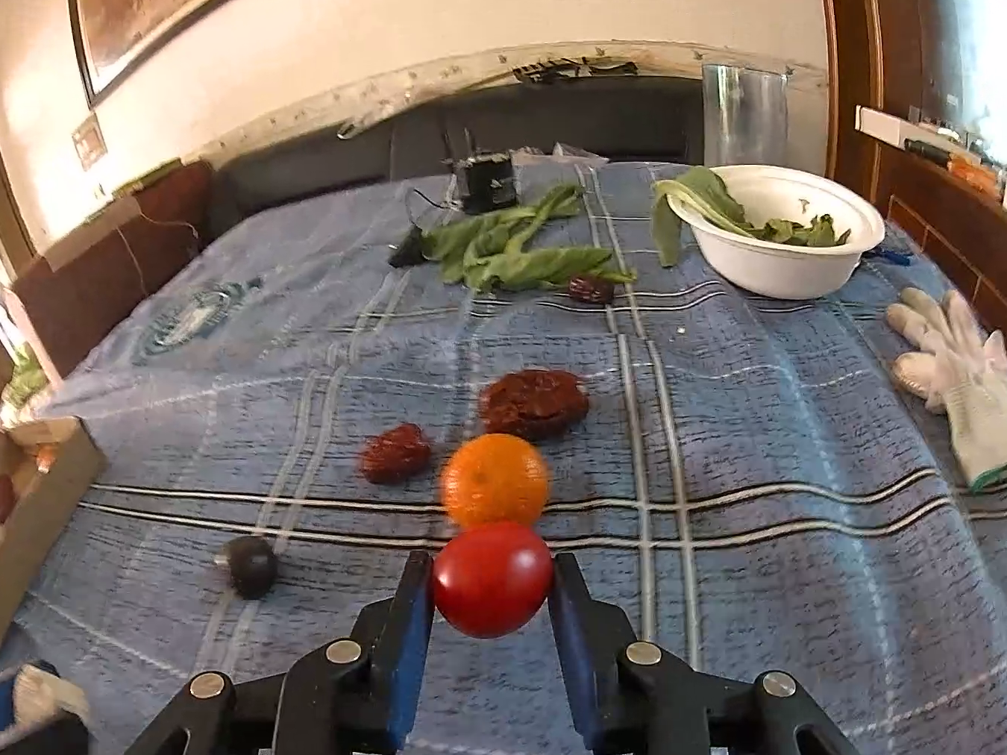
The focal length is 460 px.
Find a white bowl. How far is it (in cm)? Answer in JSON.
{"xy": [773, 269], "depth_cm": 21.0}
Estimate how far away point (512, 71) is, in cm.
102.1
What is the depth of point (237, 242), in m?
0.517
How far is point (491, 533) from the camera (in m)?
0.114
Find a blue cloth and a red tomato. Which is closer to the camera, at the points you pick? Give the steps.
Blue cloth: pixel (748, 489), depth ≈ 15.0 cm
Red tomato: pixel (491, 576), depth ≈ 10.6 cm
Depths: 10.6 < 15.0
Closer to the camera: red tomato
